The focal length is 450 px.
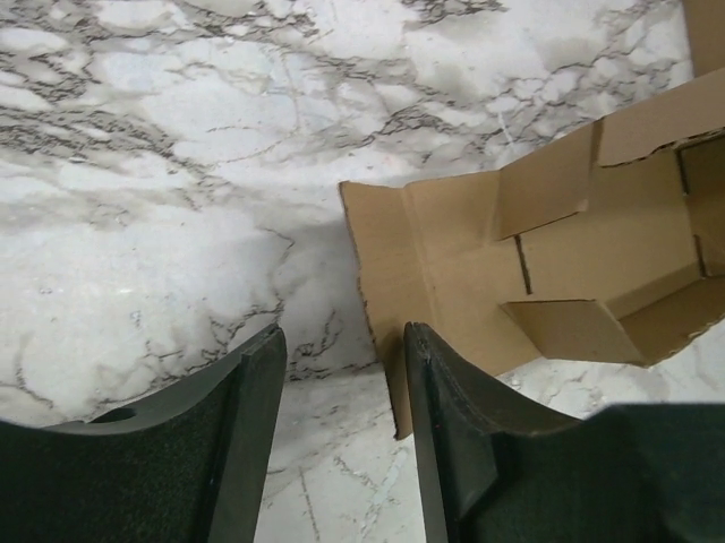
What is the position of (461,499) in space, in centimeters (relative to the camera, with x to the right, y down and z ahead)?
(1.5, 3.5, 7.0)

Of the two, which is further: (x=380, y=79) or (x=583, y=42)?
(x=583, y=42)

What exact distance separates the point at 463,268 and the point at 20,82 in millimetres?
186

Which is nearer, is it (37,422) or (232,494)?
(232,494)

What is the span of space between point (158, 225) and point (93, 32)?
0.081 m

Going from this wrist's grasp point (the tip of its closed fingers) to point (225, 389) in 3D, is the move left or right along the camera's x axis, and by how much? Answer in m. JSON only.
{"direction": "left", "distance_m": 0.021}

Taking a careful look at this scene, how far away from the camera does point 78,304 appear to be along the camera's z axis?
0.162 meters

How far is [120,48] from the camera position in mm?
176

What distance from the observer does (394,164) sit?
219 mm

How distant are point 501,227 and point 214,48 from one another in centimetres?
14.9

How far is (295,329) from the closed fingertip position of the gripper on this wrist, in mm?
48

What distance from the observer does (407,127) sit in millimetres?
224

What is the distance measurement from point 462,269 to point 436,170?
0.063m

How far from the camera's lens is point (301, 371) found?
0.191m

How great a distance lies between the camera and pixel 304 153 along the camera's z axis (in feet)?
0.660

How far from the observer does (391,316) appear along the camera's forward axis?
167mm

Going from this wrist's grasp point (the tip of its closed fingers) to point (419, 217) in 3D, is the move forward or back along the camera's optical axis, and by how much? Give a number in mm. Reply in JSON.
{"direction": "forward", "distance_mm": 33}

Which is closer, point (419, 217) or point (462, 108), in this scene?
point (419, 217)

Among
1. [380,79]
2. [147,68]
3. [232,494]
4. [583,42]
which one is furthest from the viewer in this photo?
[583,42]

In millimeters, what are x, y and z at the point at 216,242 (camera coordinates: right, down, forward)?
(-62, -14, 183)

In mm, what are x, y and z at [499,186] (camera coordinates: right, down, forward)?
(61, -42, 204)

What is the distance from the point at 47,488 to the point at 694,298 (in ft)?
0.942

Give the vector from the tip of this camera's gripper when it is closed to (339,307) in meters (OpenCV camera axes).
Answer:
(-0.005, -0.005, 0.051)

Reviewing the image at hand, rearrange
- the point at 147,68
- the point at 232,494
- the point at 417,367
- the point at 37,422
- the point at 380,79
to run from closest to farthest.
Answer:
the point at 232,494 < the point at 417,367 < the point at 37,422 < the point at 147,68 < the point at 380,79

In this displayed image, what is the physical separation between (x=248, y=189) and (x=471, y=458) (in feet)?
0.513

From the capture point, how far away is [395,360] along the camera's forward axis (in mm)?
164

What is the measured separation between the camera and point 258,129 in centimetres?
19.5
